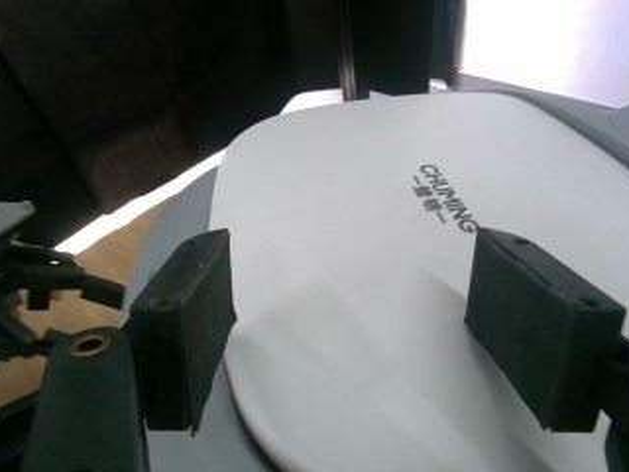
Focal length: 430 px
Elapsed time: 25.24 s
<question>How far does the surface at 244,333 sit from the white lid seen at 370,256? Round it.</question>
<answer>5 centimeters</answer>
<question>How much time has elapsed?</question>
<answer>25.24 s</answer>
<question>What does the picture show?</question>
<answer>Two dark gripper fingers are positioned over a smooth white surface with rounded corners and "CHUMING" printed on it.</answer>
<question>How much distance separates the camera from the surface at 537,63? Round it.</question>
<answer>163 centimeters</answer>
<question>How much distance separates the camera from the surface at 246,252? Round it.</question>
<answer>15 centimeters</answer>
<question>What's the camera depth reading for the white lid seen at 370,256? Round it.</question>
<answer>14 centimeters</answer>
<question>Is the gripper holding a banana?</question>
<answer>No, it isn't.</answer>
